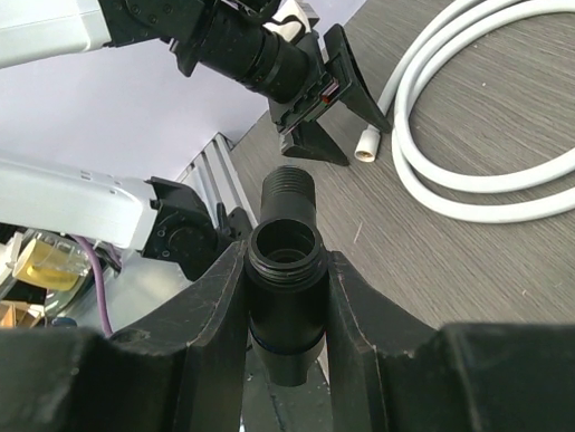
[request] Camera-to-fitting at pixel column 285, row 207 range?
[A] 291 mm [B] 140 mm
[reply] [B]
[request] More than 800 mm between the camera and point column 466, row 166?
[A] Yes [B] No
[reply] [B]
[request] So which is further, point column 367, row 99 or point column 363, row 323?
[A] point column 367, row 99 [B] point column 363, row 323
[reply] [A]
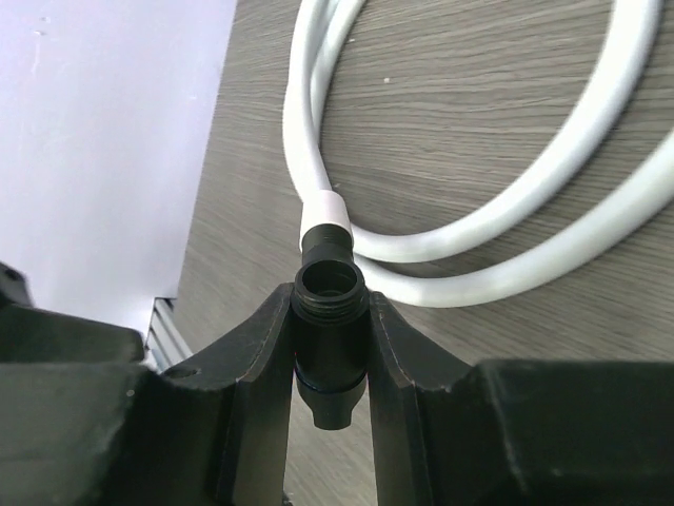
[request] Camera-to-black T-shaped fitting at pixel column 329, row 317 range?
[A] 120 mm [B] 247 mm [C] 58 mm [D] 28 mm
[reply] [A]
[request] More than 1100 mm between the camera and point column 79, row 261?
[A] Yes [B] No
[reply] [B]
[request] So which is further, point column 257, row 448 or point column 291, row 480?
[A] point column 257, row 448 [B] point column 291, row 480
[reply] [B]
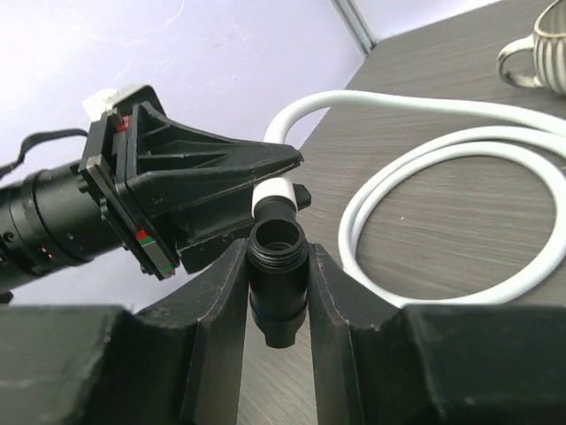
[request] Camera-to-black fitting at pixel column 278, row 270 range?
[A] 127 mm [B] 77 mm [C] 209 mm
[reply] [A]
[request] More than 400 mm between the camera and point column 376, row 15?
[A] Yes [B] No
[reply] [A]
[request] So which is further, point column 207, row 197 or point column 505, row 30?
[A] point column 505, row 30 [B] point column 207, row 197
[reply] [A]
